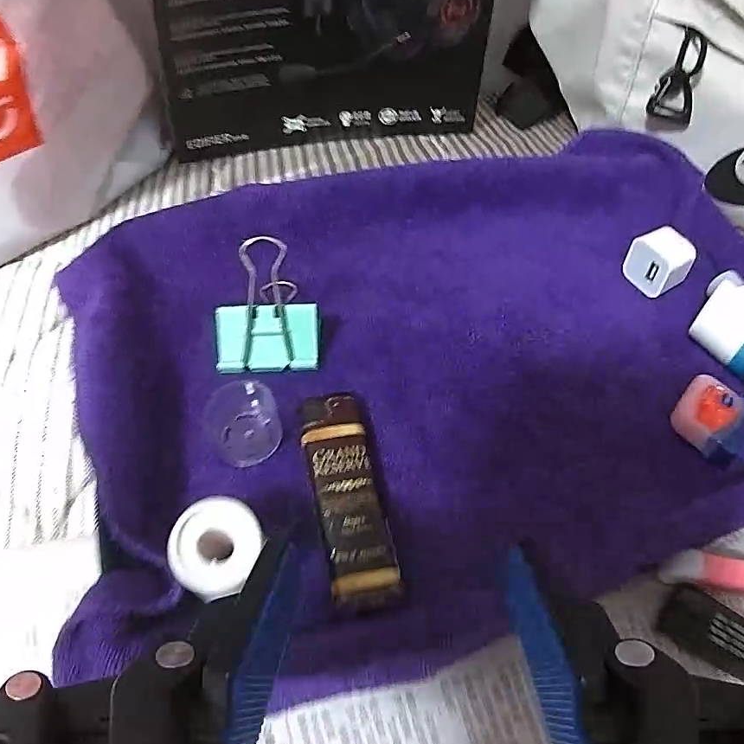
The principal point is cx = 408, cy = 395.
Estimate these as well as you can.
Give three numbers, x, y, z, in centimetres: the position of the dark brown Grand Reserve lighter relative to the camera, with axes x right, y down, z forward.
(-1.2, 5.0, 16.4)

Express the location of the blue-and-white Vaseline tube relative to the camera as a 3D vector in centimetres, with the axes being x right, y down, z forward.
(15.5, -4.0, 21.0)

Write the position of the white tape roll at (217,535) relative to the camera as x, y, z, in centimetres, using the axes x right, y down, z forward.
(-5.6, 3.6, 14.9)

